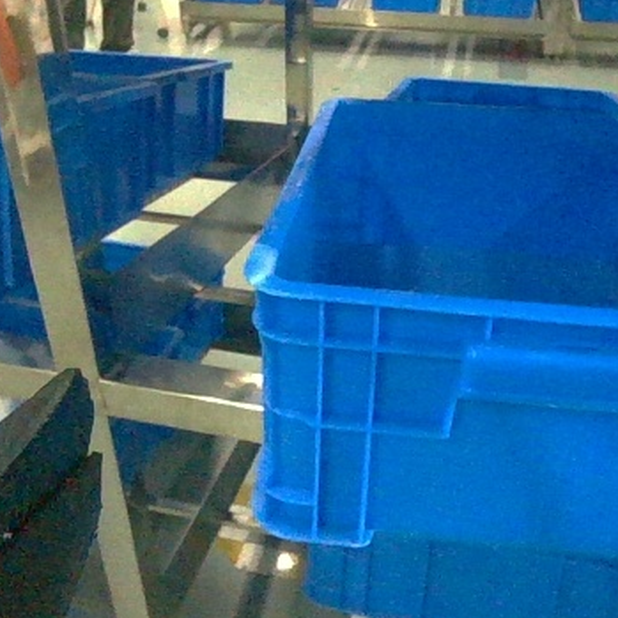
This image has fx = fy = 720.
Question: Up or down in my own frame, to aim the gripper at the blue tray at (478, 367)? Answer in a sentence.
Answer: Go down.

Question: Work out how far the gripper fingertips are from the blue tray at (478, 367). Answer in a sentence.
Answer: It measures 250 millimeters.

